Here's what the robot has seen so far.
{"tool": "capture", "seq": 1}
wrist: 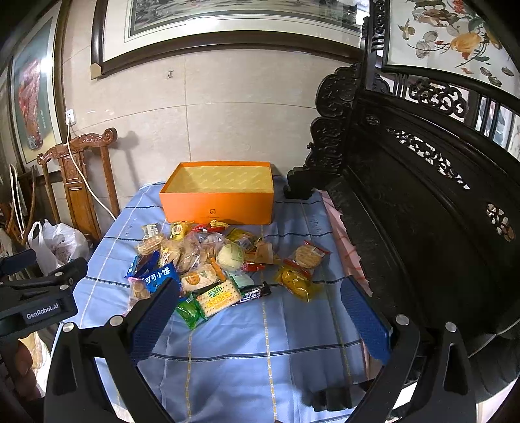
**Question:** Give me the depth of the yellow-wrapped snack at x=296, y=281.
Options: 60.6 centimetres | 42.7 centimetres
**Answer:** 42.7 centimetres

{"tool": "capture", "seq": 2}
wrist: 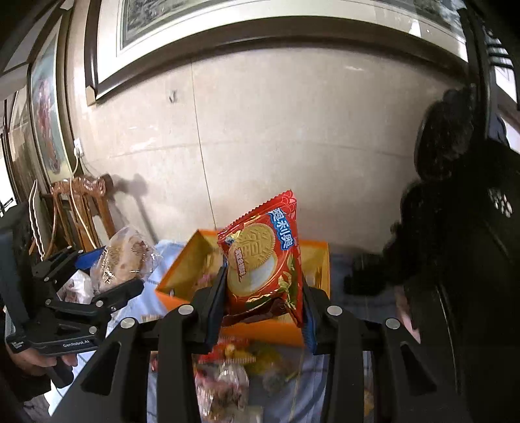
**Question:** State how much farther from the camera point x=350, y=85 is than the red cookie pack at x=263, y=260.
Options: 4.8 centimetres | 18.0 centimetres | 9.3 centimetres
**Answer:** 18.0 centimetres

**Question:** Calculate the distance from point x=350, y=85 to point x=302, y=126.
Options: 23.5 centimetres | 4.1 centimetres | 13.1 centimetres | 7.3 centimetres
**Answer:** 13.1 centimetres

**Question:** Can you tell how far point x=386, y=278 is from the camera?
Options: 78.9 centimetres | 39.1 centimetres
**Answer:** 39.1 centimetres

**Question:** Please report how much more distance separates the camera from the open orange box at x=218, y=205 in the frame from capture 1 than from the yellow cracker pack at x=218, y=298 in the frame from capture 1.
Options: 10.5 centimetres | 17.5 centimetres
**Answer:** 17.5 centimetres

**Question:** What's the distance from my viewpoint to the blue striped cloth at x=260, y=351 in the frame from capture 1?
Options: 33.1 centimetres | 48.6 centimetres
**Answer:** 33.1 centimetres

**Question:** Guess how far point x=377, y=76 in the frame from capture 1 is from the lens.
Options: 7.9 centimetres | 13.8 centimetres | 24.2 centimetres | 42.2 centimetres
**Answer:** 42.2 centimetres

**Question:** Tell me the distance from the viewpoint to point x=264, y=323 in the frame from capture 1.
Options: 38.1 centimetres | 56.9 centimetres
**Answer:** 38.1 centimetres

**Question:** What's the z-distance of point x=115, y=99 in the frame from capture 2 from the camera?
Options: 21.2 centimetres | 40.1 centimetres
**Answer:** 40.1 centimetres

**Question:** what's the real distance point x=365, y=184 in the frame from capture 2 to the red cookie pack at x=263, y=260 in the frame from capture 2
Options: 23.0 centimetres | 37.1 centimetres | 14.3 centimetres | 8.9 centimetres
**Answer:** 37.1 centimetres

